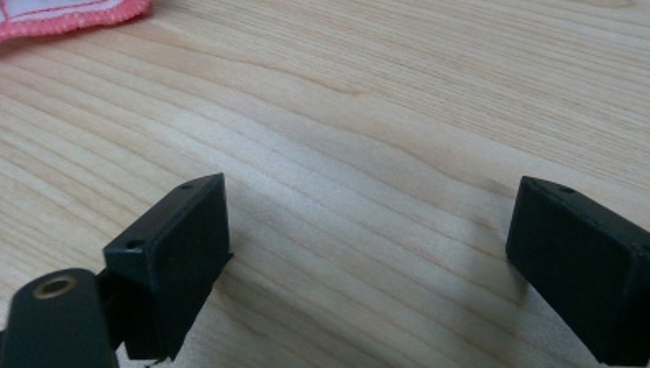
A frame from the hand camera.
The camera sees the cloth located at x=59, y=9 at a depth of 6 inches.
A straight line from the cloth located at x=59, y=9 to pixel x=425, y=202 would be 6 inches long.
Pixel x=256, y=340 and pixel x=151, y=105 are 3 inches apart.
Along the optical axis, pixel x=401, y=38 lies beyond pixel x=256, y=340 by 2 inches.
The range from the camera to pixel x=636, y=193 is 4 inches.
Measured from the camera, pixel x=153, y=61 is 5 inches away.
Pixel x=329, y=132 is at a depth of 5 inches.
